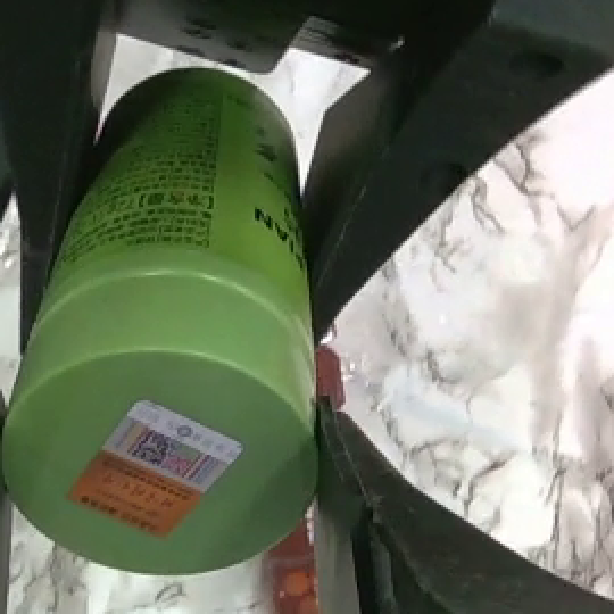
Give me the width of the bottle at (162, 415), please. (in mm)
Answer:
~44 mm
